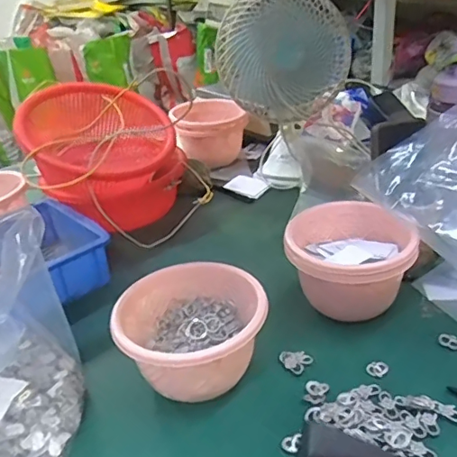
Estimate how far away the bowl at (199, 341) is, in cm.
54.0
